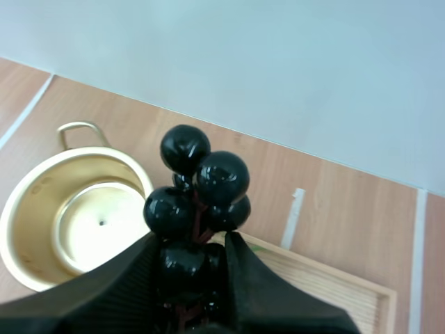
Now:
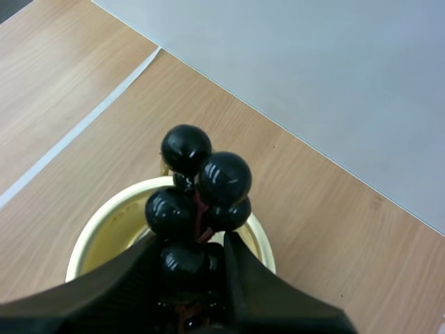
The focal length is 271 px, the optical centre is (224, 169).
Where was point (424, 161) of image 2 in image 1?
[235, 91]
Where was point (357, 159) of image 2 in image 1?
[211, 109]
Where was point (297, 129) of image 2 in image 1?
[168, 102]
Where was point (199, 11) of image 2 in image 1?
[63, 36]
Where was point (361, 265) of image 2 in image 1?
hidden
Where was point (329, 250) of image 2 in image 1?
hidden
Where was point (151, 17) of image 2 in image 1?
[36, 51]
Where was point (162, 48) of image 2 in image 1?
[55, 74]
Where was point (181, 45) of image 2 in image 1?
[66, 67]
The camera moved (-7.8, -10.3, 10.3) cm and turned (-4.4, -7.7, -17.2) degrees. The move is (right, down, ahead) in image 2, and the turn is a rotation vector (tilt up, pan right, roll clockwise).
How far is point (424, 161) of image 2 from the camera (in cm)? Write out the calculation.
Same point in image 1: (235, 91)
Lens distortion: small
With the camera's turn undone = (235, 91) rotated by (4.4, 7.7, 17.2) degrees = (299, 79)
Disparity in x = 299 - 424 = -125 px
Pixels from centre = 299 - 224 = 75 px
Depth = (focal length × move right - pixels from centre × move ahead) / disparity = (271 × (-7.8) - 75 × 10.3) / (-125) = (-2113.8 - 772.5) / (-125) = -2886.3 / (-125) = 23.1 cm
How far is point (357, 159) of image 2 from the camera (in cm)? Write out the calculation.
Same point in image 1: (211, 109)
Lens distortion: small
With the camera's turn undone = (211, 109) rotated by (4.4, 7.7, 17.2) degrees = (269, 91)
Disparity in x = 269 - 357 = -88 px
Pixels from centre = 269 - 224 = 45 px
Depth = (focal length × move right - pixels from centre × move ahead) / disparity = (271 × (-7.8) - 45 × 10.3) / (-88) = (-2113.8 - 463.5) / (-88) = -2577.3 / (-88) = 29.3 cm
